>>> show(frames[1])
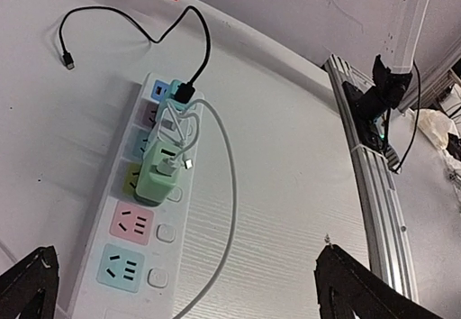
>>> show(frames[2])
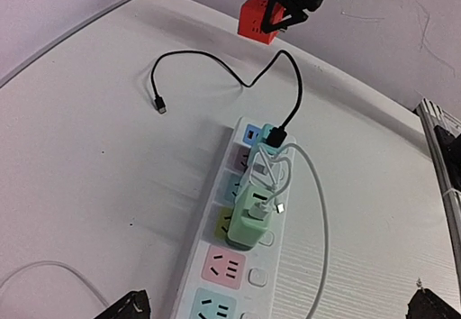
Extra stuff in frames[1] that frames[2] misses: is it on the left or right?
right
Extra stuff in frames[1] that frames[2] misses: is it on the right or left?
right
